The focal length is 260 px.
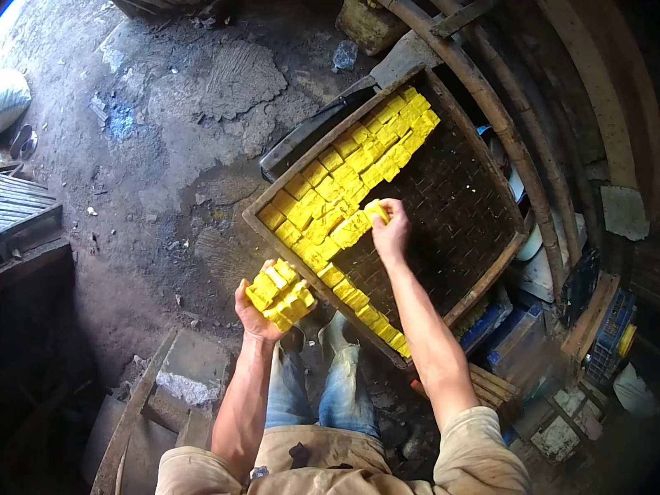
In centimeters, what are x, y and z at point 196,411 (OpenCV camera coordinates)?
(-46.6, 58.6, 67.1)

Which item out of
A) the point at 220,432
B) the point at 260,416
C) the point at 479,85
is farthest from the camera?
the point at 479,85

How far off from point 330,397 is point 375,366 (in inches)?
31.77

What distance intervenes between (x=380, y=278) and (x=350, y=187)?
22.2 cm

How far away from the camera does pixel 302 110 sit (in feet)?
3.02

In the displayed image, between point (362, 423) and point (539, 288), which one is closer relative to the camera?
point (362, 423)

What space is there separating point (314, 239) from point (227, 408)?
0.37 m

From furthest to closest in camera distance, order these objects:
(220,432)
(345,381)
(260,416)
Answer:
(345,381), (260,416), (220,432)

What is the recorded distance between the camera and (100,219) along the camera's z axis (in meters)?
0.79

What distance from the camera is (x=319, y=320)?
113.1cm

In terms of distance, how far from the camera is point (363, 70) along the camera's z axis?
89.8cm

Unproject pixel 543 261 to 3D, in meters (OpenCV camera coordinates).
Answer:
(0.949, 0.058, 0.830)

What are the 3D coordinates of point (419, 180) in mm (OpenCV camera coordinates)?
(212, -157, 563)

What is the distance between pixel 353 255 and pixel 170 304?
0.91 m

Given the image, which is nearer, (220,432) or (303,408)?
(220,432)

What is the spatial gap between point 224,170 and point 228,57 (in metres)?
0.51

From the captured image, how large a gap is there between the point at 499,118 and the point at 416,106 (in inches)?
8.76

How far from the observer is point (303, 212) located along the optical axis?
52.8cm

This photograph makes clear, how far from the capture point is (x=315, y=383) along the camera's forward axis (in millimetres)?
1249

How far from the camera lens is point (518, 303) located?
1144 millimetres

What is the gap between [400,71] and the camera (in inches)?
23.14

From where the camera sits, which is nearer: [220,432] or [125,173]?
[220,432]

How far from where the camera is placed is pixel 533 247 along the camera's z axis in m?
0.87
